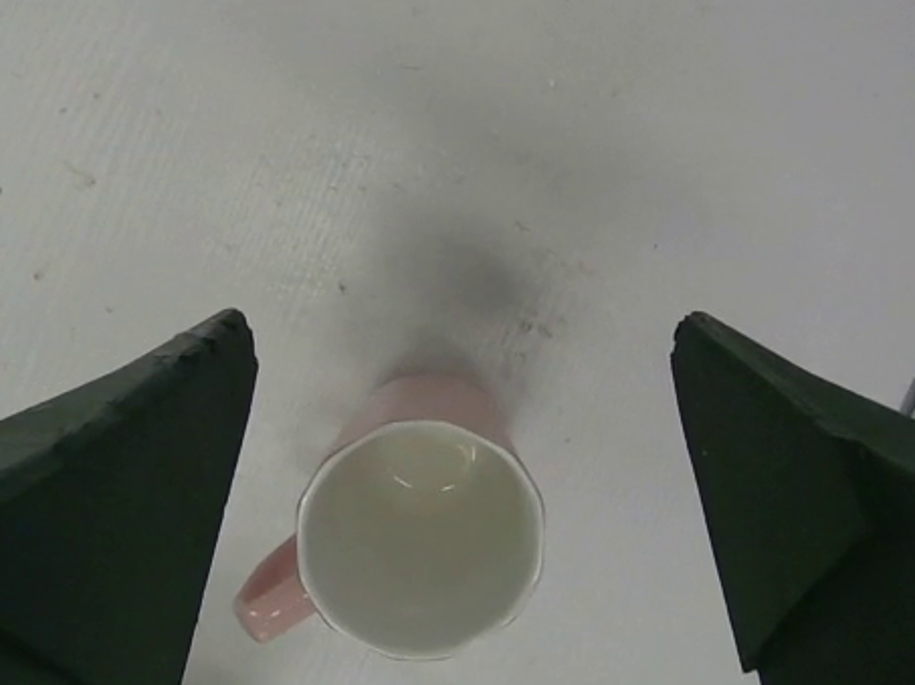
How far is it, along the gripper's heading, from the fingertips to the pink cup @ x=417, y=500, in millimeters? about 52 millimeters
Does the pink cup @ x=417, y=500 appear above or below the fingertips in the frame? below
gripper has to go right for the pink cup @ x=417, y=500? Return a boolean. false
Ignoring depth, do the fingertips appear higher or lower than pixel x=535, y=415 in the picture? higher
